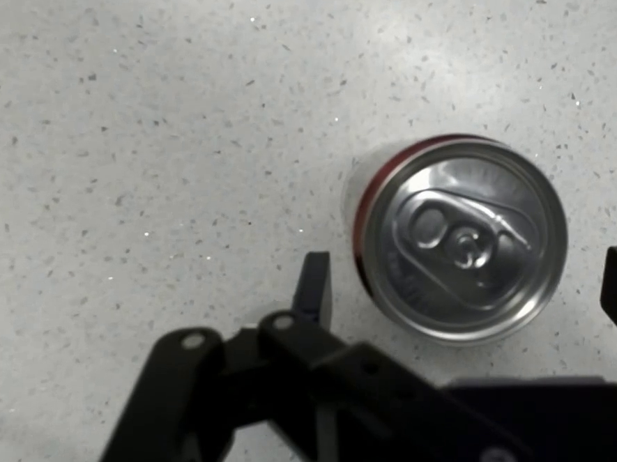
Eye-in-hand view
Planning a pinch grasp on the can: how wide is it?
Around 5.6 centimeters
